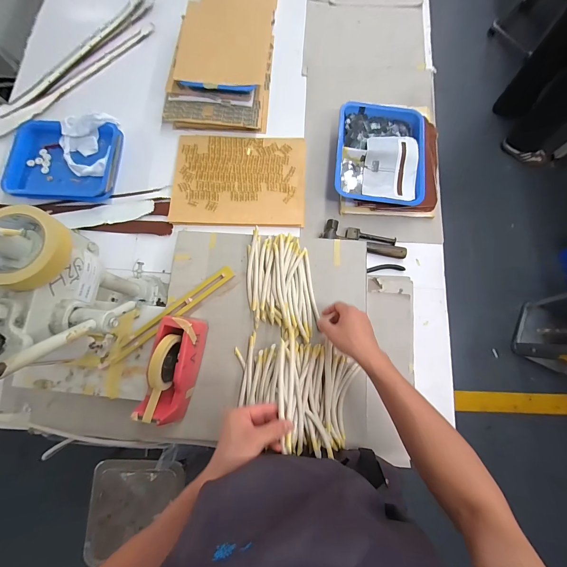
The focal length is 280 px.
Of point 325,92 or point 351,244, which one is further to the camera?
point 325,92

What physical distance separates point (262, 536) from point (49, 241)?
41.5 cm

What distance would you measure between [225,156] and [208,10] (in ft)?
1.259

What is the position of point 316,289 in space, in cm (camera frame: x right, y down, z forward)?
(7.8, 1.4, 64.9)

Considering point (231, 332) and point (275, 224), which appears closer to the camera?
point (231, 332)

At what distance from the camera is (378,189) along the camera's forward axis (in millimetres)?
685

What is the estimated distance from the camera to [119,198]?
739 millimetres

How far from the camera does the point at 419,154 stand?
0.686 metres

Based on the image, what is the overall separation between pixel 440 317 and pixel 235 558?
608mm

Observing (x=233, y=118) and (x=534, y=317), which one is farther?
(x=534, y=317)

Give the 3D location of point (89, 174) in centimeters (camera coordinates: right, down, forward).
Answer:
(-50.3, -28.4, 72.2)

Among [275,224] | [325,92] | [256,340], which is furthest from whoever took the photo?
[325,92]

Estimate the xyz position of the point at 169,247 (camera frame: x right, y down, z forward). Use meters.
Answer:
(-0.290, -0.091, 0.704)

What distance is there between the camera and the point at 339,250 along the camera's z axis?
0.646m

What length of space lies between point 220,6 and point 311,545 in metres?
1.102

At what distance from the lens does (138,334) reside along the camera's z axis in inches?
23.29

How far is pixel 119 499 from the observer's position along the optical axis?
81.4 centimetres

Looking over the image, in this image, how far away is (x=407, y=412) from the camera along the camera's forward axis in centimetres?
40.3

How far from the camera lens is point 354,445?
21.46 inches

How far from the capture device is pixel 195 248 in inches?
25.41

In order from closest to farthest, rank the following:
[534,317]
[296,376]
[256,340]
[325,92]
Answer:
[296,376] < [256,340] < [325,92] < [534,317]

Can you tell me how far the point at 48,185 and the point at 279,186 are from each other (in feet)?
1.961

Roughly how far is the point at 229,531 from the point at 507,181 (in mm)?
2000
